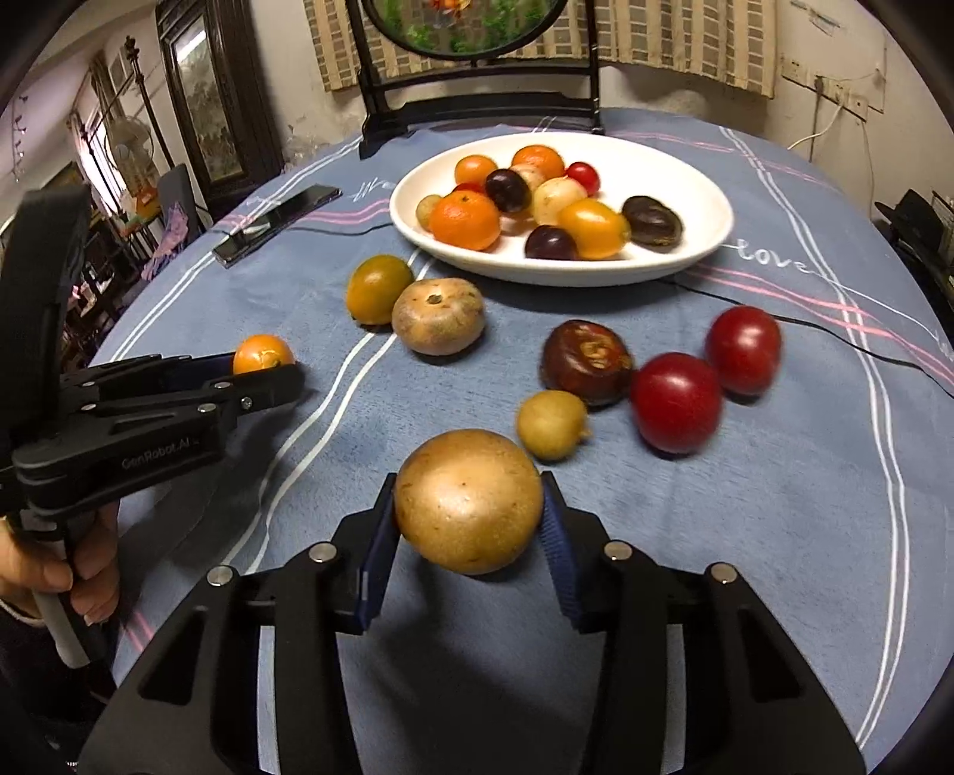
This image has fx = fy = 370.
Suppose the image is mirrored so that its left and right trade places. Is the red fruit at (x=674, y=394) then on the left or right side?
left

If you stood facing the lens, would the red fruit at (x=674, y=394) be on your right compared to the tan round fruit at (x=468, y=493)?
no

